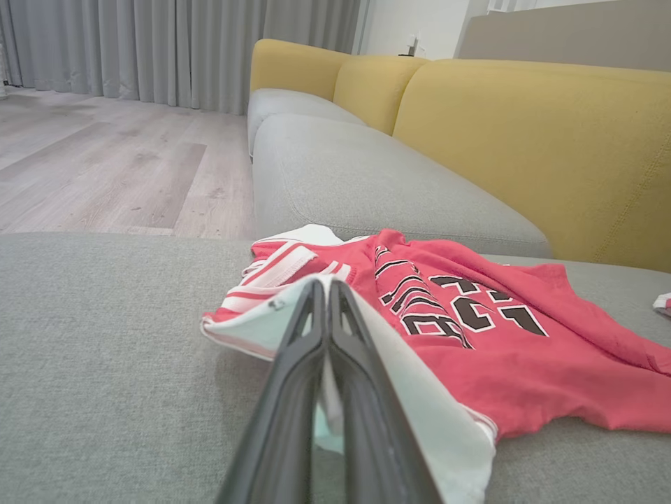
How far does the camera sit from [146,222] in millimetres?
1124

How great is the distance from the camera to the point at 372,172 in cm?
74.6

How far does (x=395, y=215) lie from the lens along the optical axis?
1.969 feet

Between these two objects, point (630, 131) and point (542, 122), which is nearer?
point (630, 131)

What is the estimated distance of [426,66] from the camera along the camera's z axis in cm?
142.4

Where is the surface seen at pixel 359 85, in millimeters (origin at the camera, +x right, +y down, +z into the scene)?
(140, -982, 2053)

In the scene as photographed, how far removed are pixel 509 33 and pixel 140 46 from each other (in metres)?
2.959

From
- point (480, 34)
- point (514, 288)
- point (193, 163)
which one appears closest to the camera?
point (514, 288)

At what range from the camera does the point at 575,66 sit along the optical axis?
82.3 cm

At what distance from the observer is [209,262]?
0.319 metres

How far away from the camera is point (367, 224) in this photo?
0.572 m

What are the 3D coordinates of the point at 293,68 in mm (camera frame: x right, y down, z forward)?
(-310, -1335, 2511)

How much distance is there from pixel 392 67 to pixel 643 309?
158.7cm

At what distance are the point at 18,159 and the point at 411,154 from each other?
1.631 metres

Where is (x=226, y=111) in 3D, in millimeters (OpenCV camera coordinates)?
(-1048, -1350, 3294)

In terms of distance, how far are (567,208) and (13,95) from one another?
3.582 metres

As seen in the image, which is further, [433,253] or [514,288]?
[433,253]

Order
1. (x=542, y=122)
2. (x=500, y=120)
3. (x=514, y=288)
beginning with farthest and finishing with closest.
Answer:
(x=500, y=120) → (x=542, y=122) → (x=514, y=288)

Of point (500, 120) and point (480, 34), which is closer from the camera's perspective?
point (500, 120)

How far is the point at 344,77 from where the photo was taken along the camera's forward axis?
237.0 centimetres

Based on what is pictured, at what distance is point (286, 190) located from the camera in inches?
26.39

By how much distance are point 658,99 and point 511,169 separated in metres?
0.316

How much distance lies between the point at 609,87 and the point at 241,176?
1463mm
